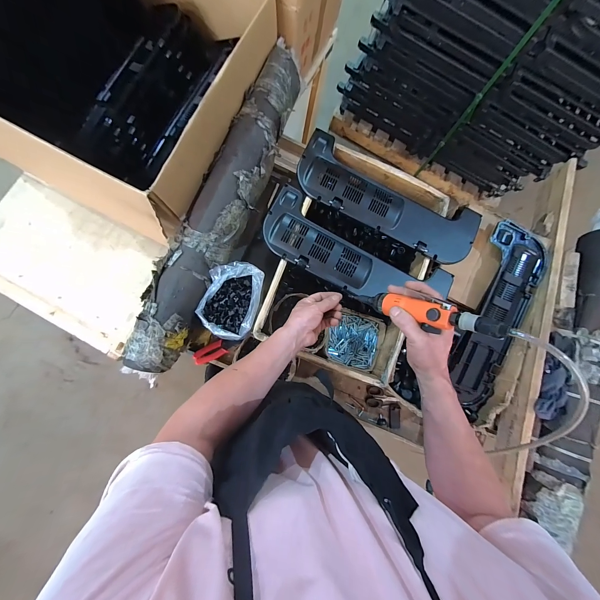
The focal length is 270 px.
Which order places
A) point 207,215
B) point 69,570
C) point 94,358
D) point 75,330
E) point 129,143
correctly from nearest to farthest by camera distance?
1. point 69,570
2. point 207,215
3. point 129,143
4. point 75,330
5. point 94,358

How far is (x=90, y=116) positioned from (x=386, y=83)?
1373 millimetres

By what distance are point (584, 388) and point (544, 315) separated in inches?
19.88

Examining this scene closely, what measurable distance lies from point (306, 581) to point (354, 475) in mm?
118

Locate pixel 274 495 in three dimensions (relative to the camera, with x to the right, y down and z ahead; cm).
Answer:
(-2.6, 19.5, 26.5)

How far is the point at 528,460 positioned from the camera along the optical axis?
67.8 cm

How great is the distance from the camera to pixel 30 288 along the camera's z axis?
0.747 m

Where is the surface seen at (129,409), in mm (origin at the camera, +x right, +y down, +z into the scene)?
(-900, 576, 1406)

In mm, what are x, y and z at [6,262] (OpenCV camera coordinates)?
(-825, -105, 747)

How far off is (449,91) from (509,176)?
610mm

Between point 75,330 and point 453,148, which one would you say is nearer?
point 75,330

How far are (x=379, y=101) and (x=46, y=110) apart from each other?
148.7 cm

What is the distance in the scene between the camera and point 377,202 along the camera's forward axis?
64.6cm

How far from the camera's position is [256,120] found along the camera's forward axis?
63.8 centimetres

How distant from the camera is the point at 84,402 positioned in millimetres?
1377

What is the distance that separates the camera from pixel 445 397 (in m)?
0.418

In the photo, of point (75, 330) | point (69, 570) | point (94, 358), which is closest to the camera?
point (69, 570)

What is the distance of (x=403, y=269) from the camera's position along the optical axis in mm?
744

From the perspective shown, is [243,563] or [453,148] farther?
[453,148]

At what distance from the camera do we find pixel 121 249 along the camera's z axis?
30.80 inches

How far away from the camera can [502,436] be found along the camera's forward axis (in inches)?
29.51

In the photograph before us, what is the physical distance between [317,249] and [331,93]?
201.7 centimetres

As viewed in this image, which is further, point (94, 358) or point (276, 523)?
point (94, 358)
